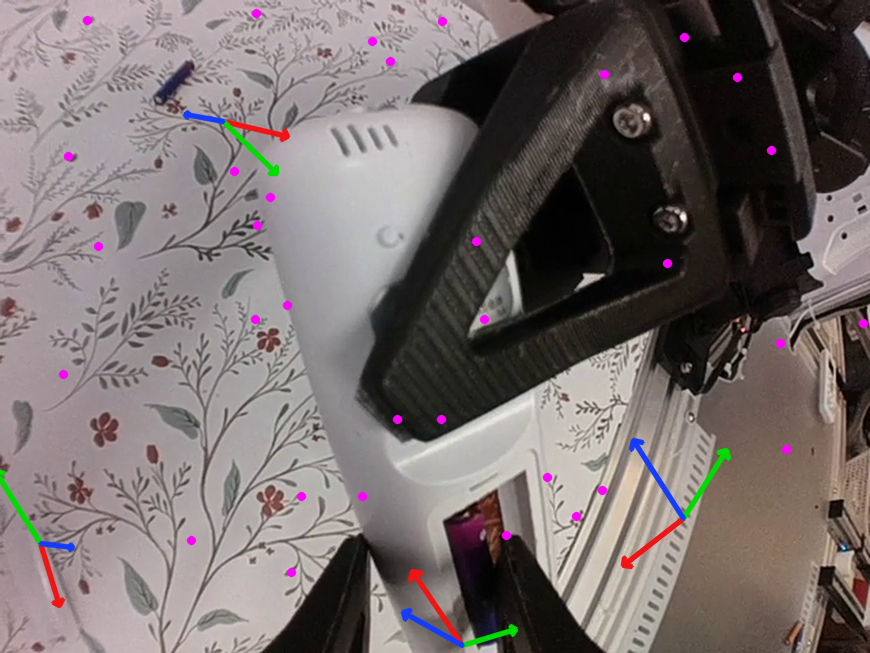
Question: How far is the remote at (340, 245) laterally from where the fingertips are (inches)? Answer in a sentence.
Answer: With respect to the gripper tips, the lateral displacement of the remote at (340, 245) is 0.5 inches left.

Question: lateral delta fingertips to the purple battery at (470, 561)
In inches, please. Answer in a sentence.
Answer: The side-to-side move that centers the gripper on the purple battery at (470, 561) is 0.3 inches right.

